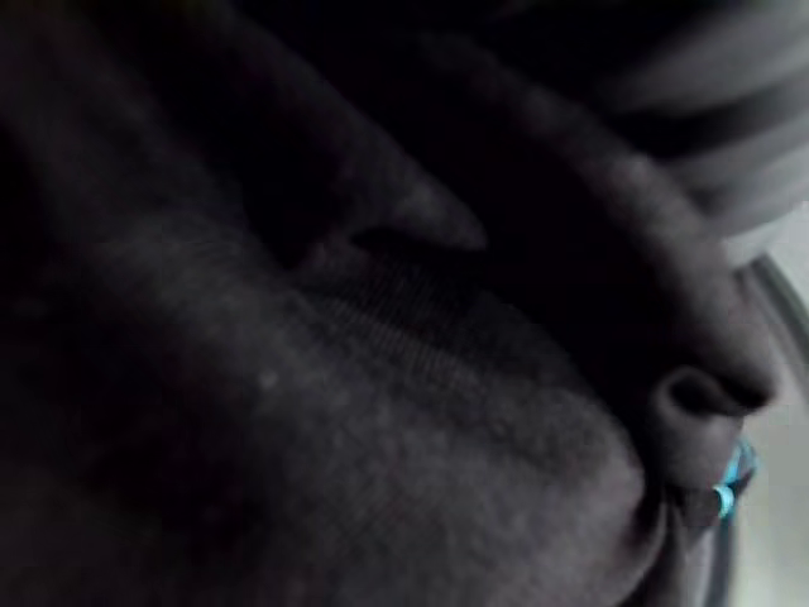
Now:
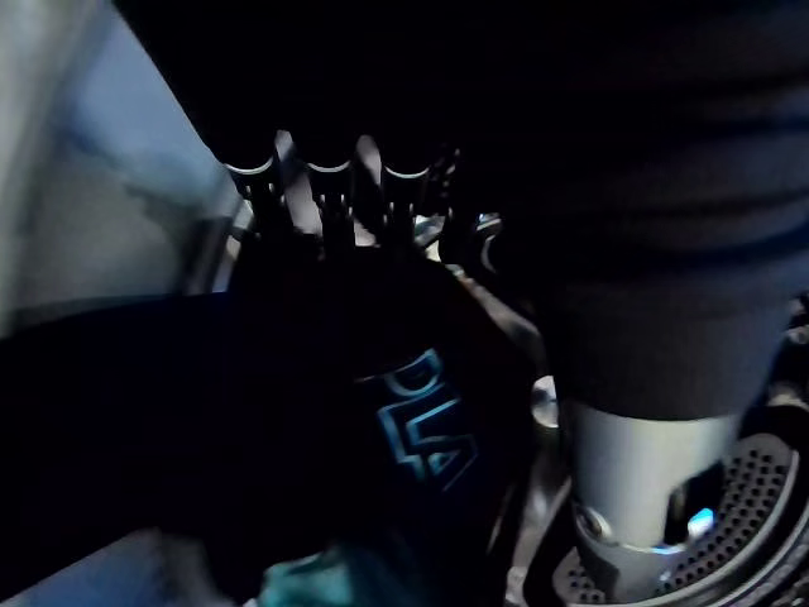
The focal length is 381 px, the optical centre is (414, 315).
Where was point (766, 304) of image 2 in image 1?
on the gripper
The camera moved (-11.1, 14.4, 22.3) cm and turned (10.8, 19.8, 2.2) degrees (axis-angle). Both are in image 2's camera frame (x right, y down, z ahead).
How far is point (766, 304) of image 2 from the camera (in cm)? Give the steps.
Match in image 1: it moves with the camera, so can't triangulate
Depth ~ 5.3 cm
